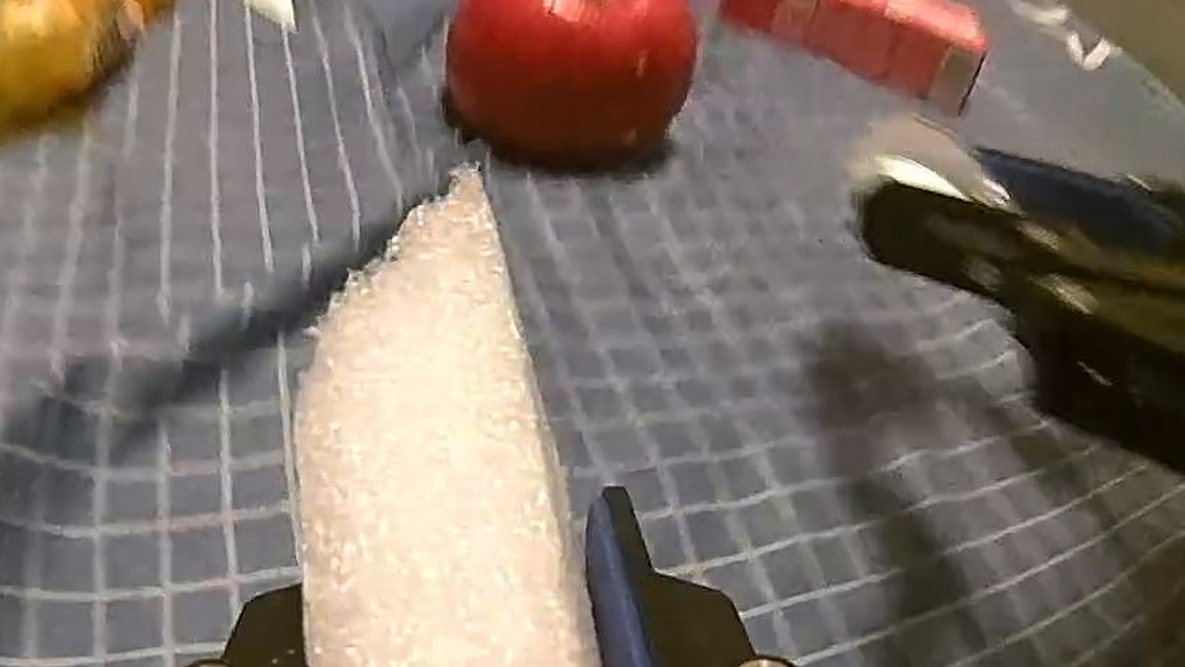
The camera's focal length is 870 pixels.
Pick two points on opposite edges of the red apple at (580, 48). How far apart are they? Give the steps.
Actual span ≈ 7.8 cm
Edges: (453, 18), (692, 75)
Apparent span = √((692 − 453)² + (75 − 18)²) = 246 px
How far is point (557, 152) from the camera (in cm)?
27.2
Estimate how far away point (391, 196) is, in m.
0.24
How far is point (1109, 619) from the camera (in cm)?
17.5
